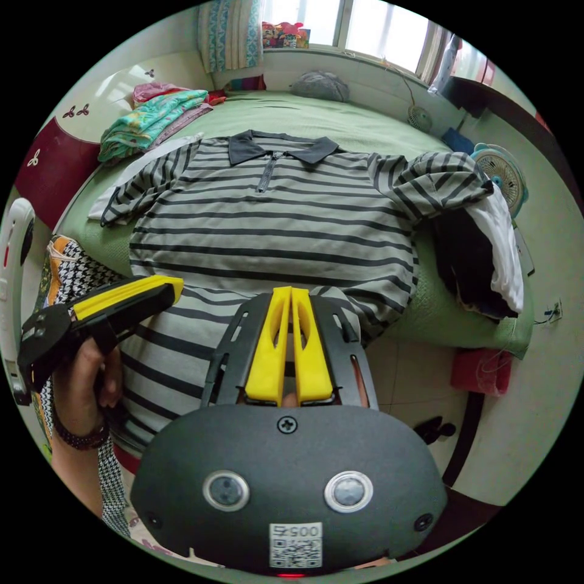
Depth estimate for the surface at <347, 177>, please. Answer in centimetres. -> 28.6 cm
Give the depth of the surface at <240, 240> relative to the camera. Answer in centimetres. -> 24.5 cm
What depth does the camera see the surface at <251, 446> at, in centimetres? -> 3.9 cm
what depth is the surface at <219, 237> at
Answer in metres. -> 0.248 m
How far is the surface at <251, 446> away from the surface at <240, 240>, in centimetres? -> 25.4 cm
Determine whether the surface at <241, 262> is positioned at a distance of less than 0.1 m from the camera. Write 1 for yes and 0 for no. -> 0
